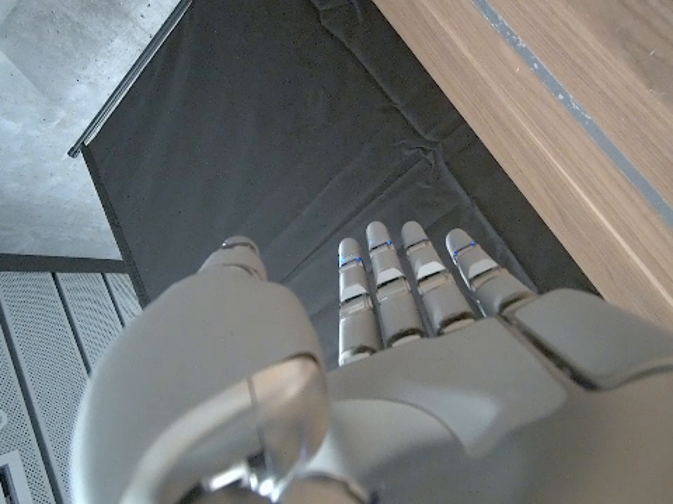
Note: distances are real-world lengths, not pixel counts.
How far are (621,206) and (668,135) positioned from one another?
0.360 ft

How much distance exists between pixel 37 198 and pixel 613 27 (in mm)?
1600

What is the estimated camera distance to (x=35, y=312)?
4.345 feet

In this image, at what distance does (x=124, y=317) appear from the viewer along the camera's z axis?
1.580m

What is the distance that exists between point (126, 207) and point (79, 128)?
0.364m

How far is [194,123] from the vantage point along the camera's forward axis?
84.6 centimetres

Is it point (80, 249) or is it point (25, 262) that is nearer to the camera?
point (25, 262)

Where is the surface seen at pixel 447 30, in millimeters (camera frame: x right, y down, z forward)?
(154, -279, 421)

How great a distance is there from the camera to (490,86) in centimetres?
40.1

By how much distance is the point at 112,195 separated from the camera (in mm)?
951

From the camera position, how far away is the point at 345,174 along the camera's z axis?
657 millimetres

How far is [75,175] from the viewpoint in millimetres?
1201

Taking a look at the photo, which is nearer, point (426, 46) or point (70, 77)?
point (426, 46)

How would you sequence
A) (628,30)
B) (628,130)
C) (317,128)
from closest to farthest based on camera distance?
(628,30) → (628,130) → (317,128)

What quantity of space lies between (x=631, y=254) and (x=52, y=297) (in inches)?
72.96

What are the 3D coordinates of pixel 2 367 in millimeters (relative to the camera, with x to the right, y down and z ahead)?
(-1119, 361, 1156)

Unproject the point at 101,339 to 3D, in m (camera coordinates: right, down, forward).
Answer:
(-1.010, 0.353, 1.450)

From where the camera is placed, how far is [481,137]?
1.763 feet

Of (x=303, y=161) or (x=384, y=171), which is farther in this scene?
(x=303, y=161)

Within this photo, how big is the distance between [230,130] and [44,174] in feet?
2.617

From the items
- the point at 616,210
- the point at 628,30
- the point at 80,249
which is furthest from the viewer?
the point at 80,249

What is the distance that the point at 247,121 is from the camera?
77.6 centimetres

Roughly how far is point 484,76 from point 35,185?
1434 mm
